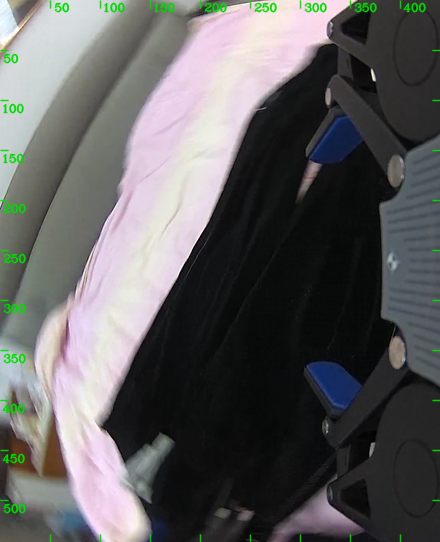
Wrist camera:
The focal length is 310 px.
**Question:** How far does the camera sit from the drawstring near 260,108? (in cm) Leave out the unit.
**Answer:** 47.5

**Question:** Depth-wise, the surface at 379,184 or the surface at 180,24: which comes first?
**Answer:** surface at 379,184

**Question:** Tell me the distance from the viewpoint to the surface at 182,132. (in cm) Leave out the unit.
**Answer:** 75.0

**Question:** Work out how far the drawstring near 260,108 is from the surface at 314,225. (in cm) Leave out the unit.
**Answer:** 28.7

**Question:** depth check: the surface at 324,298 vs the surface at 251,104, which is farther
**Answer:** surface at 251,104

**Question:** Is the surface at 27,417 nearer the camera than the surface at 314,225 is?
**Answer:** no

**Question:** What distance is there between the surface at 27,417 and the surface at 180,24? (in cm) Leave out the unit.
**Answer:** 211.5

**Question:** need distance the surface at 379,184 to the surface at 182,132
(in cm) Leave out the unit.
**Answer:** 61.9

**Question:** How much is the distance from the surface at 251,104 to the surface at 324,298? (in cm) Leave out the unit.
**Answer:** 42.7

